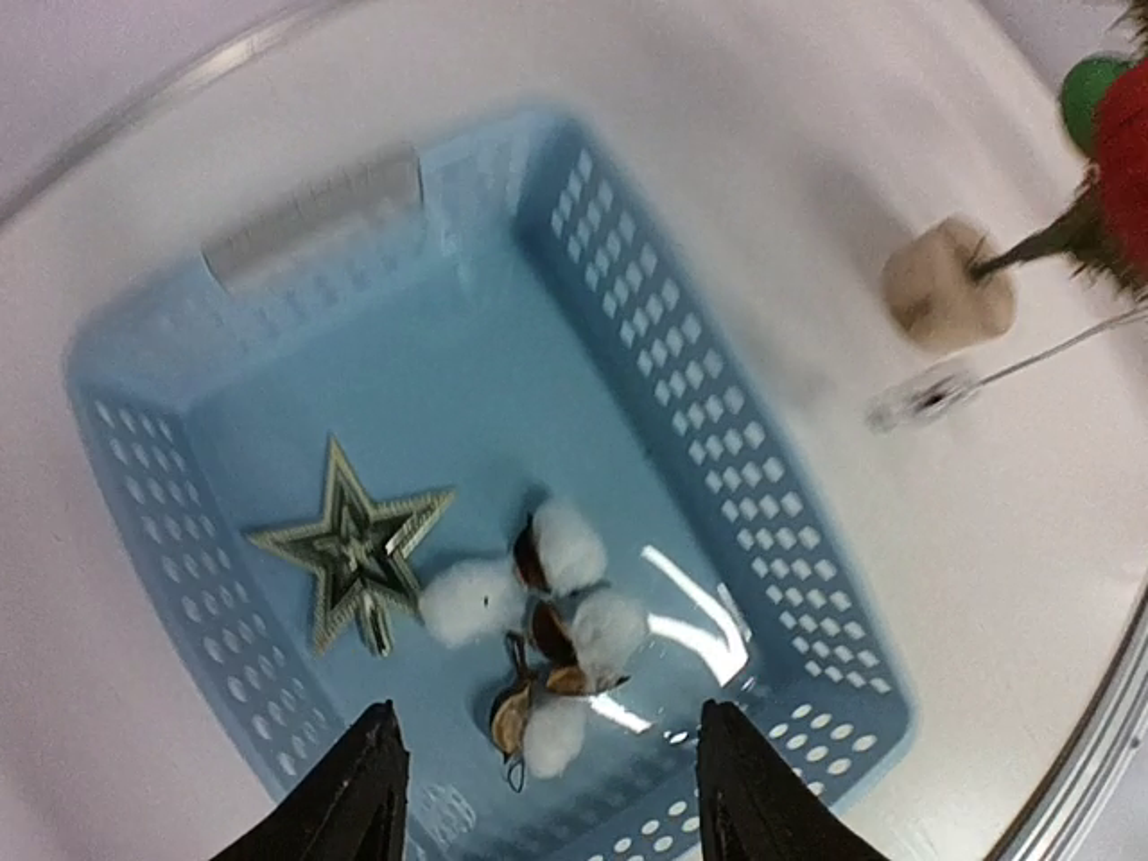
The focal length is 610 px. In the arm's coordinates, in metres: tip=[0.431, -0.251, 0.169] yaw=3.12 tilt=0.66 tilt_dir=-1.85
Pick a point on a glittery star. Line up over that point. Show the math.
Glittery star: at (354, 544)
Going straight down, the gripper lands at: (481, 621)
Gap right in the image ≈ -0.053 m
Gap up in the image ≈ 0.030 m
Image right, in the arm's axes = (cos(yaw), sin(yaw)) = (cos(3.12), sin(3.12)) = (-1.000, 0.022)
Image up, in the arm's axes = (-sin(yaw), cos(yaw)) = (-0.022, -1.000)
Move = gap right * image right + gap up * image up = -0.053 * (-1.000, 0.022) + 0.030 * (-0.022, -1.000) = (0.052, -0.031) m
Goal = tip + move = (0.431, -0.251) + (0.052, -0.031) = (0.483, -0.282) m
Distance to move = sqrt(0.052^2 + (-0.031)^2) = 0.061 m
Already lined up (within 0.02 m)? 0.061 >= 0.02, so no
